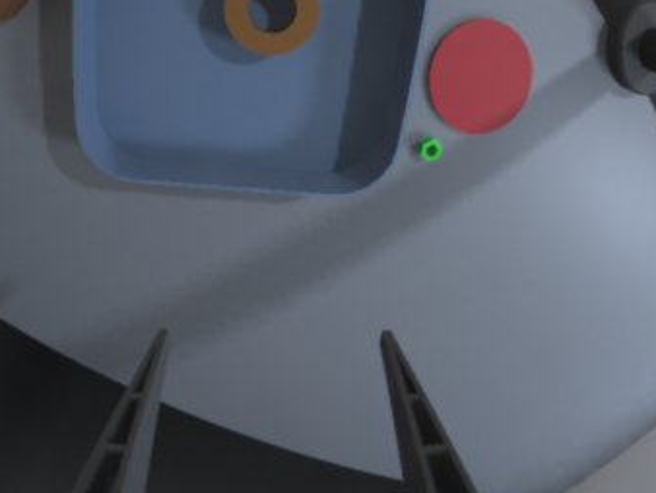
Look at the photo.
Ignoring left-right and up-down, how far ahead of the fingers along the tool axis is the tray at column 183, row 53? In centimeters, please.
22.0
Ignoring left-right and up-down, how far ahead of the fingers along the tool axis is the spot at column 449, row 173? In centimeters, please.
23.0
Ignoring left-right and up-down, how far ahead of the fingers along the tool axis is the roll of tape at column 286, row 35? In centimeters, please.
20.4
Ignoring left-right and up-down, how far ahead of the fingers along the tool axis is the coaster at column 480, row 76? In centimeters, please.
22.8
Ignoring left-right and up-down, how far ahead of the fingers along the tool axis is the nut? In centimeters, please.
22.5
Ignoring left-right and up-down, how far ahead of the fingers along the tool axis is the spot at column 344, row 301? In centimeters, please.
22.4
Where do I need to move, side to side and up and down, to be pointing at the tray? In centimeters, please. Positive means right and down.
(-6.5, -3.9)
